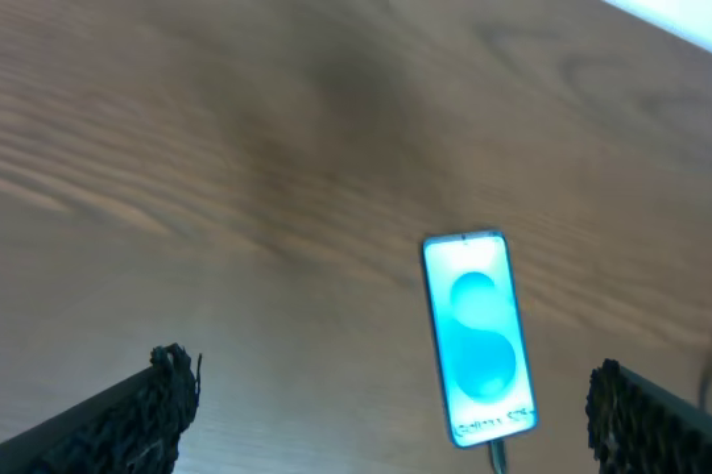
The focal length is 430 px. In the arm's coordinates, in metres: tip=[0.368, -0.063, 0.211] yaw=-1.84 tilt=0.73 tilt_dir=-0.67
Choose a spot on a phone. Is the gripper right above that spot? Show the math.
Phone: at (477, 335)
Where the gripper would land: (287, 344)
Error right in the picture ≈ 0.142 m
Error up in the picture ≈ 0.008 m
Picture right, in the arm's axes = (cos(yaw), sin(yaw)) = (cos(-1.84), sin(-1.84)) = (-0.266, -0.964)
Picture up, in the arm's axes = (-sin(yaw), cos(yaw)) = (0.964, -0.266)
Move = error right · picture right + error up · picture up = 0.142 · (-0.266, -0.964) + 0.008 · (0.964, -0.266) = (-0.030, -0.139) m
Goal = tip + move = (0.368, -0.063) + (-0.030, -0.139) = (0.338, -0.202) m
Distance to move = √((-0.030)² + (-0.139)²) = 0.142 m
Lined up (within 0.02 m)? 0.142 ≥ 0.02, so no
